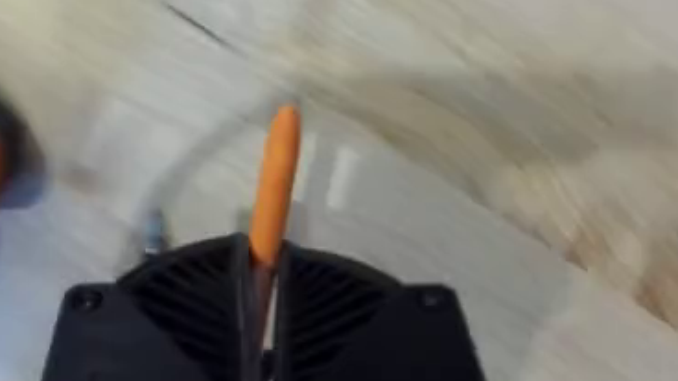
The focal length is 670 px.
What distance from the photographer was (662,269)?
0.30m

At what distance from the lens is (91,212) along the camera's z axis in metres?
0.29

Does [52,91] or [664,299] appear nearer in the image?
[52,91]

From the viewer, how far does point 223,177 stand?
28.9 cm

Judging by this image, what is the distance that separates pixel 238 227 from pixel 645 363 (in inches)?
7.28

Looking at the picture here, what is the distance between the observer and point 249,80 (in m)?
0.28

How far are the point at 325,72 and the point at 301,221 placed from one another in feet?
0.21

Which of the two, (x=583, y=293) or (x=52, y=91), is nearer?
(x=52, y=91)

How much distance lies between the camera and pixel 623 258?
30.1cm

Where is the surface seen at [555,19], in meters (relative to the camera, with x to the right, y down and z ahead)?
(0.086, -0.069, 0.287)

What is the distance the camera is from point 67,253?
0.29 metres

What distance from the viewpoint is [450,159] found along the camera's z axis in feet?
0.96

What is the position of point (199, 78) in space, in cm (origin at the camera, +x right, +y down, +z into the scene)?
(-5.9, -4.8, 28.2)

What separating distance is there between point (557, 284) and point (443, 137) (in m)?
0.08

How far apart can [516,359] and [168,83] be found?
19.3cm

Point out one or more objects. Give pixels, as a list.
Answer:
- orange pen (273, 186)

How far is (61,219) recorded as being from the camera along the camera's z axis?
11.32 inches
